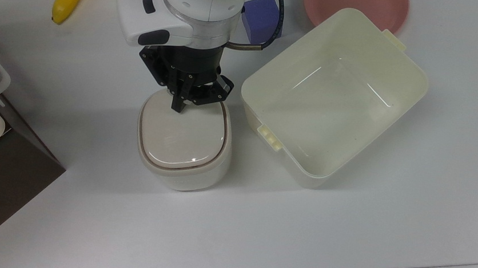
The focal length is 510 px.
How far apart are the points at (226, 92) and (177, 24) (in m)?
0.151
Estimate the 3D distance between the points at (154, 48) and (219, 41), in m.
0.131
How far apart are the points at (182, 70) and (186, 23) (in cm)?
8.9
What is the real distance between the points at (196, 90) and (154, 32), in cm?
17.5
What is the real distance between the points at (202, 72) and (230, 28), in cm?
8.1
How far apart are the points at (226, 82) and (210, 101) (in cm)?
3.4
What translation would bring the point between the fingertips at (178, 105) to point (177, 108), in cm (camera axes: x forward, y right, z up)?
-1.4, 0.1, -0.3
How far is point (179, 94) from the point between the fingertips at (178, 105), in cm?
4.7
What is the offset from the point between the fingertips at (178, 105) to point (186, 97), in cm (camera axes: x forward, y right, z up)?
-4.3, 1.7, 1.3
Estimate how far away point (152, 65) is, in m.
0.656
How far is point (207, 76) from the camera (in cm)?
62.5
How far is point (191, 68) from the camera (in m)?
0.589
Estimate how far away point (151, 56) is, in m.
0.652
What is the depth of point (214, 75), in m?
0.624
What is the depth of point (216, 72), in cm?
63.5
